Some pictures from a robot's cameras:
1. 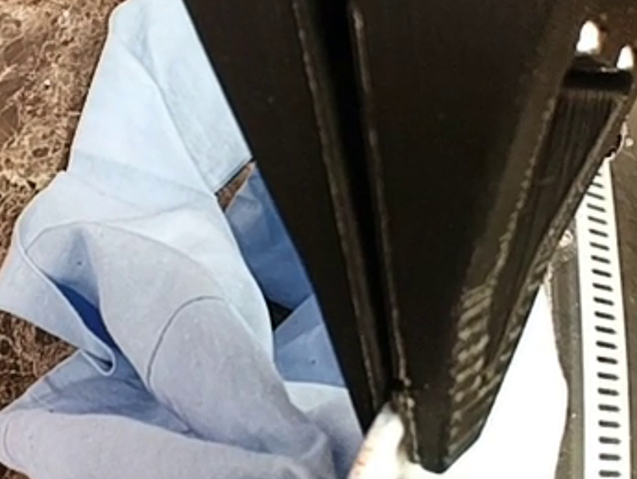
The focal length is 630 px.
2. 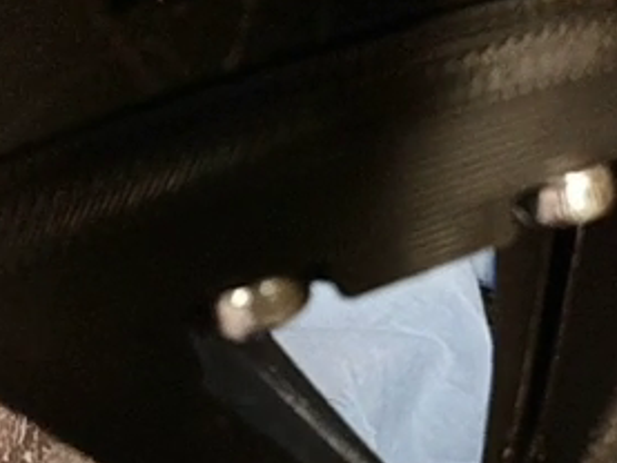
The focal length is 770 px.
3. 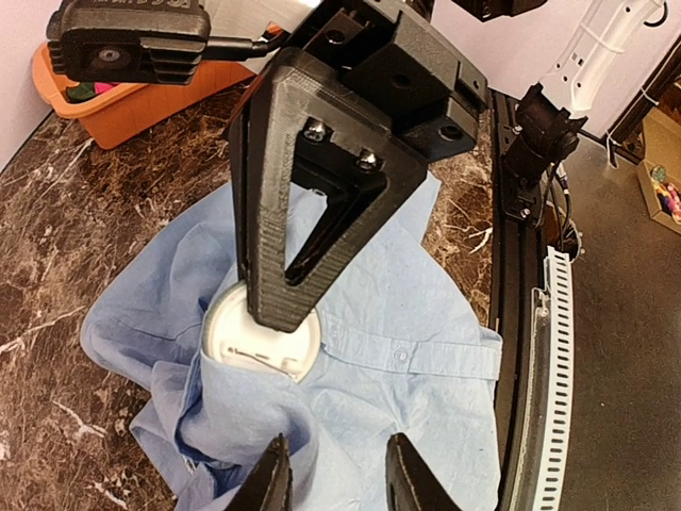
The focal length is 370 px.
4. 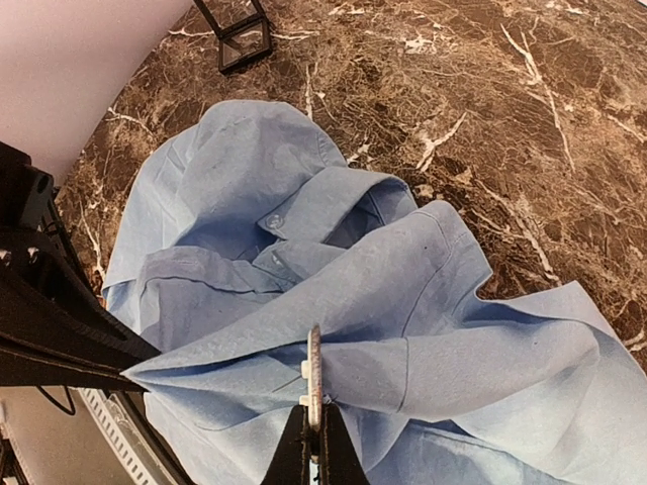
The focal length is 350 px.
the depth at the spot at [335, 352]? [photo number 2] ~272 millimeters.
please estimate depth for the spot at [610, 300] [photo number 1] ~406 millimeters.
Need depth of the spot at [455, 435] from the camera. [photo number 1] ~85 millimeters.
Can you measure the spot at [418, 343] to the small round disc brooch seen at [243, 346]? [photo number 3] ~234 millimeters.
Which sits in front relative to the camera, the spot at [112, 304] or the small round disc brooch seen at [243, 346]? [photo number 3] The small round disc brooch seen at [243, 346].
